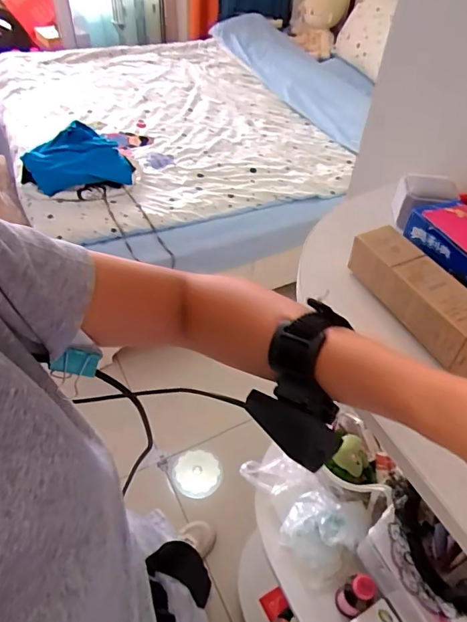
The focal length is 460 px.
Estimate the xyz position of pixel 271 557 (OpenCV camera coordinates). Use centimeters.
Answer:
(6.2, 39.8, 73.7)

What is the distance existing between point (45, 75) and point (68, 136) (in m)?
1.055

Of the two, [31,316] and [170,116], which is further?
[170,116]

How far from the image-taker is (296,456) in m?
0.288

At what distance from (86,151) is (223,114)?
84.6 centimetres

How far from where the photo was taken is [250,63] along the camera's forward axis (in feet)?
8.486

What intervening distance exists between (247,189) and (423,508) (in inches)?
50.83

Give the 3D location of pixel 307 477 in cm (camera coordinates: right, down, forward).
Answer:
(13.0, 29.3, 80.3)

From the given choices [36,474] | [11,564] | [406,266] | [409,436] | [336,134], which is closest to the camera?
[11,564]

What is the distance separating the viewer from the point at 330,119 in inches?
85.93

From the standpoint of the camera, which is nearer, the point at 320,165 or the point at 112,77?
the point at 320,165

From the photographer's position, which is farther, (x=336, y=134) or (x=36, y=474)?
(x=336, y=134)

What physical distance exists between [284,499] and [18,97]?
80.99 inches

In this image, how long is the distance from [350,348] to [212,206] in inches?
53.30

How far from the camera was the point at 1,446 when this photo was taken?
0.228 metres

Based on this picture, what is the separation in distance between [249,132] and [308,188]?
0.511m

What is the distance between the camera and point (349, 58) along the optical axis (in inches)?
95.22

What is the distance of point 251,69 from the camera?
8.445 ft

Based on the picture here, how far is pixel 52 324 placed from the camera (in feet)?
0.956

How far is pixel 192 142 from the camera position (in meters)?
1.913

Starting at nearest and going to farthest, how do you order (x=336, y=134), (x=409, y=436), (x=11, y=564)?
(x=11, y=564), (x=409, y=436), (x=336, y=134)

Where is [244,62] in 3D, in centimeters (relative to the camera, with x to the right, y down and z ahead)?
(6.2, -140.6, 258.5)

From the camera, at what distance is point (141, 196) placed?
157.8cm
